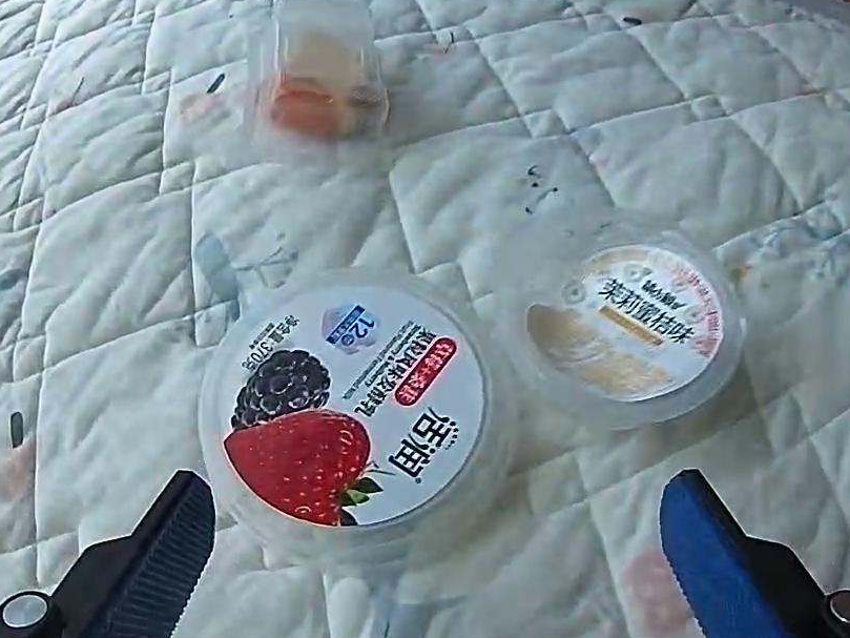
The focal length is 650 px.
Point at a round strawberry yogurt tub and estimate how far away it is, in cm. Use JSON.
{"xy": [355, 406], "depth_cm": 17.5}
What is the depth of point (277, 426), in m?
0.172
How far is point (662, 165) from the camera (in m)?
0.244
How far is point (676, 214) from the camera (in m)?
0.230
